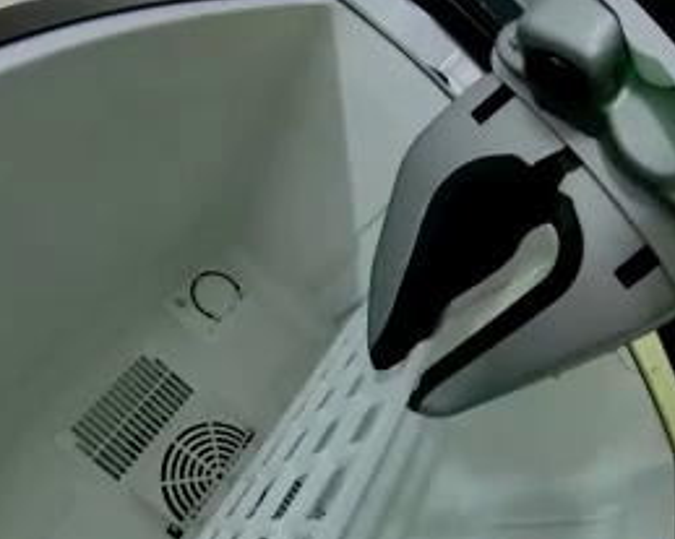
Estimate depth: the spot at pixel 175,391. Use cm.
About 25.6cm
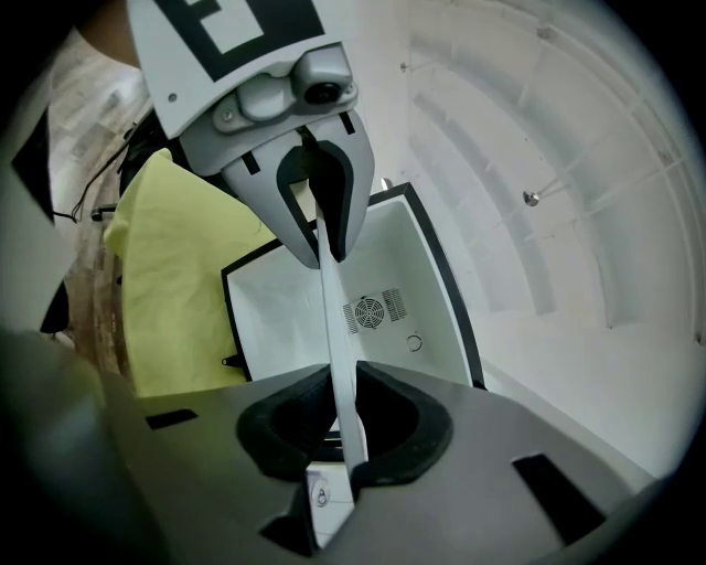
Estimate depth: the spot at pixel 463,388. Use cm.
About 5.4cm
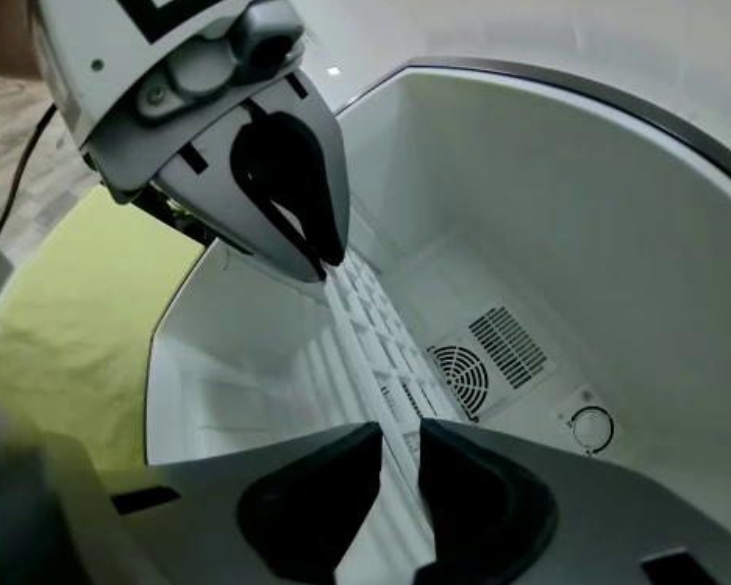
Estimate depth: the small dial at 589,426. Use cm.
About 14.1cm
